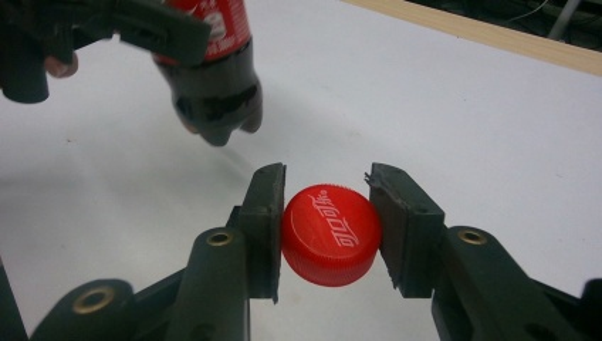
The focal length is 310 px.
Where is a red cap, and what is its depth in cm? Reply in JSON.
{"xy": [330, 233], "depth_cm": 7.5}
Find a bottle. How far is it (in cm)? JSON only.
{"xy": [216, 78], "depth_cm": 18.1}
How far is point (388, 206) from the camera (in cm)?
7.7
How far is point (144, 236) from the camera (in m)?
0.237
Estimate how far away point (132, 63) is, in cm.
40.6
